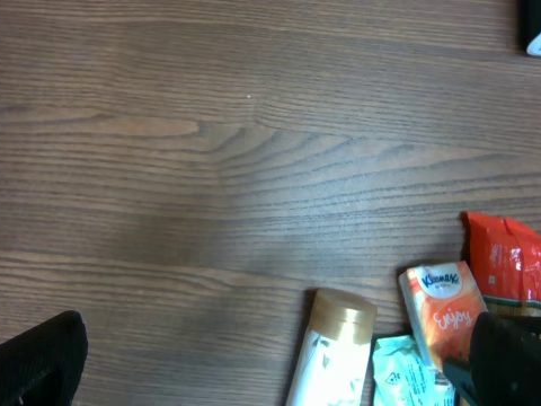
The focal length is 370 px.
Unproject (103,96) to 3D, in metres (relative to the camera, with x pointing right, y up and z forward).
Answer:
(-0.143, 0.091, 0.312)

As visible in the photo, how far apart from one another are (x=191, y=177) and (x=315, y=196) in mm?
106

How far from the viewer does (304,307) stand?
1.004ft

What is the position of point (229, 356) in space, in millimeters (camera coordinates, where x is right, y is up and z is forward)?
(-34, -127, 302)

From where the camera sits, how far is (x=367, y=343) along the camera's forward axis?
0.879 feet

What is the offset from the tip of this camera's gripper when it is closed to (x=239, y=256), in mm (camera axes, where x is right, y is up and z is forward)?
(-26, -11, 212)

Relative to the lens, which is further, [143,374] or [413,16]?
[413,16]

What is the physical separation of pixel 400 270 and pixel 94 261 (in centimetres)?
25.7

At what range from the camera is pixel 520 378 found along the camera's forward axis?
0.071 m

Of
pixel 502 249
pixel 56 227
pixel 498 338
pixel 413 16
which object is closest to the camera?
pixel 498 338

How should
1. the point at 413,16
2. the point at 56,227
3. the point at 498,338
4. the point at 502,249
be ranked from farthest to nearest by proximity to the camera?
the point at 413,16 > the point at 56,227 > the point at 502,249 > the point at 498,338

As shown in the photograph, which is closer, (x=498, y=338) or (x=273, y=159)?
(x=498, y=338)

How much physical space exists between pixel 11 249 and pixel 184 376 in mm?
177

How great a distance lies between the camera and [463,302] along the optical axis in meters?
0.278

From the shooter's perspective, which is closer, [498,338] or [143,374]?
[498,338]

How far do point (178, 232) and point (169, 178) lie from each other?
46 mm

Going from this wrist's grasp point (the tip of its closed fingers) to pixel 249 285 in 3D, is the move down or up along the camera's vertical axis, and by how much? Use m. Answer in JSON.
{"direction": "down", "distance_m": 0.035}

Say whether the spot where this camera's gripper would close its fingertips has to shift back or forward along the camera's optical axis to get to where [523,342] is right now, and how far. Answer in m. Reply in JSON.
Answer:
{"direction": "back", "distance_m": 0.019}

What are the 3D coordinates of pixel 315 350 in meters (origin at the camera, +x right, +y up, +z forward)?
(0.032, -0.106, 0.264)

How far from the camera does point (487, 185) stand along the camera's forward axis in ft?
1.039

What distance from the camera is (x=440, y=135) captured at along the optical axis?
31.8 cm

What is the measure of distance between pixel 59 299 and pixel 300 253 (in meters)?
0.203

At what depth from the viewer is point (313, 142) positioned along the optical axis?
31.5cm

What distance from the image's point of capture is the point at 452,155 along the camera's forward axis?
317 mm

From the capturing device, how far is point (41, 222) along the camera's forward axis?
11.97 inches

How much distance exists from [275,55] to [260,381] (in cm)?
27.7

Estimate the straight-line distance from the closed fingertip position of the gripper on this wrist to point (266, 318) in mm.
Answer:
219
